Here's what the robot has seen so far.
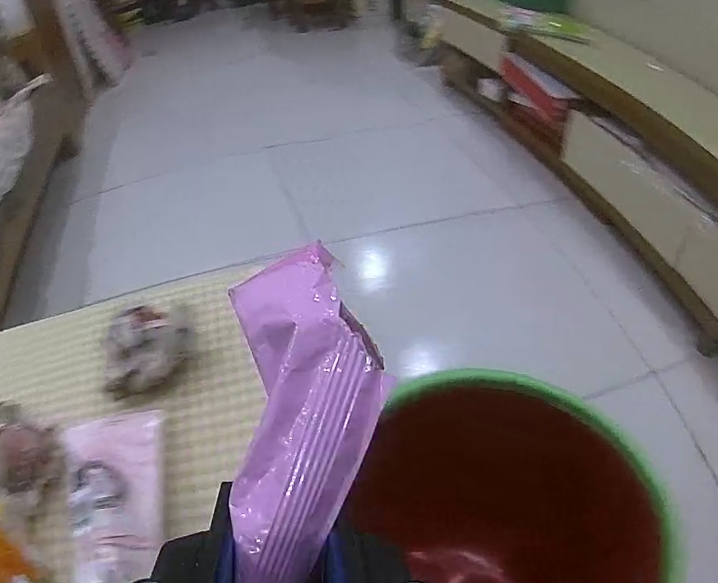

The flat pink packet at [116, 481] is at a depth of twenty-seven centimetres.
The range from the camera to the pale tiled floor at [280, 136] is one hundred sixty-eight centimetres.
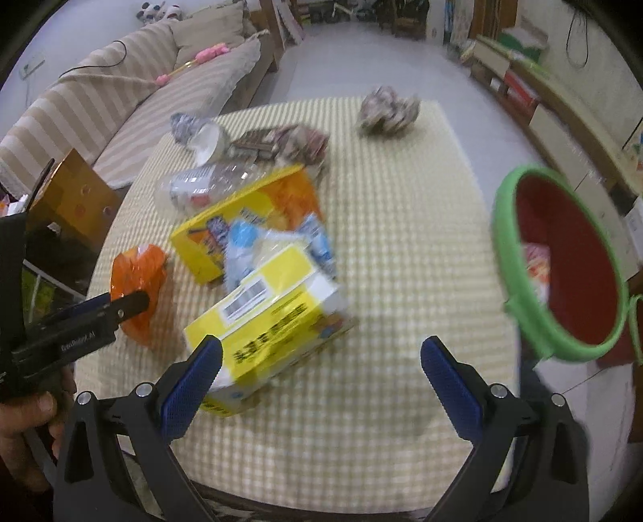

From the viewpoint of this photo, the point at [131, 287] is seventeen centimetres away.
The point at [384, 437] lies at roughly fifteen centimetres from the camera.
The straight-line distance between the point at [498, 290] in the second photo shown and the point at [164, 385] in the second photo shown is twenty-five centimetres.
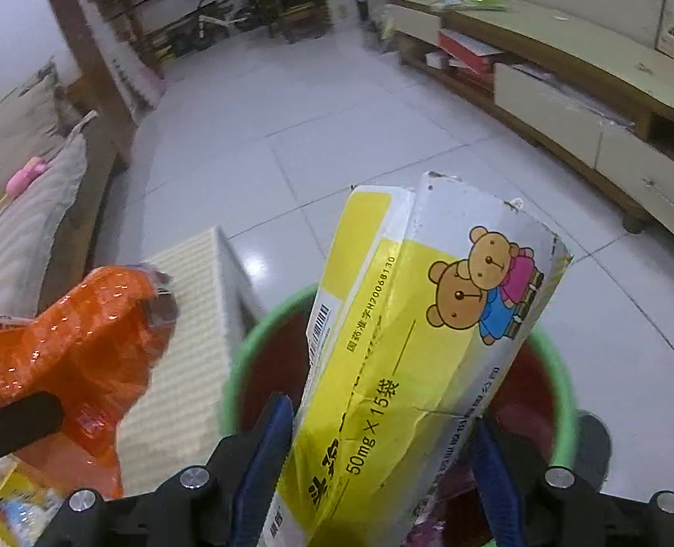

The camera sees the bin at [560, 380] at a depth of twenty-two centimetres.
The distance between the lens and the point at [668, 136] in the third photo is sixty-seven centimetres.
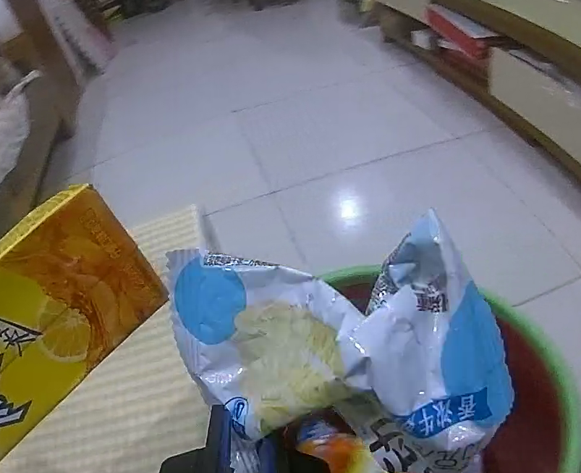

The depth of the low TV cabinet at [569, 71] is ninety centimetres.
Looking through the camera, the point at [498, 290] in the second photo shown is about nineteen centimetres away.
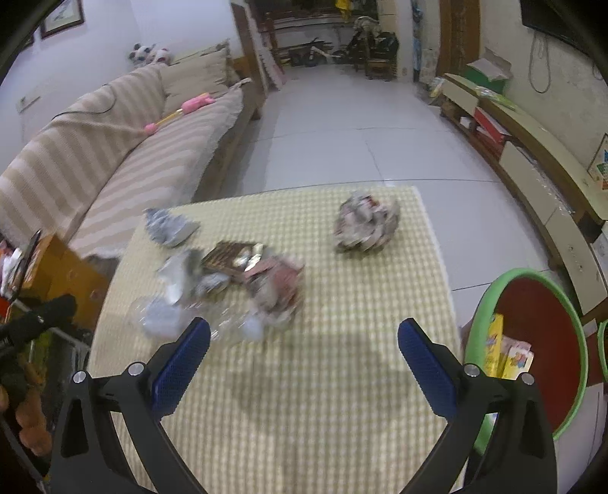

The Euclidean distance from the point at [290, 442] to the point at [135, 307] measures twenty-three centimetres.
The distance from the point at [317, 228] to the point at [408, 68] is three hundred seven centimetres.
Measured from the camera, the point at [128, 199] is fifty-eight centimetres away.
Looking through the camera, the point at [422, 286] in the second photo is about twenty centimetres away.
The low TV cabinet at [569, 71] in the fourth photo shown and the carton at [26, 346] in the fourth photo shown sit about one hundred twenty centimetres from each other.
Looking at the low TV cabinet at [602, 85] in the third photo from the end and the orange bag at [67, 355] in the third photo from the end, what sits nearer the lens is the orange bag.
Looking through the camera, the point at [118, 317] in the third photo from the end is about fourteen centimetres away.
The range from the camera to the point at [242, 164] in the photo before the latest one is one hundred thirty-six centimetres.
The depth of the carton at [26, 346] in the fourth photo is thirteen centimetres.
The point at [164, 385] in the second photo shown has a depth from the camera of seven centimetres.
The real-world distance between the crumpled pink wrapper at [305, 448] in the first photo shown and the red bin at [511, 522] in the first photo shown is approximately thirty-five centimetres.
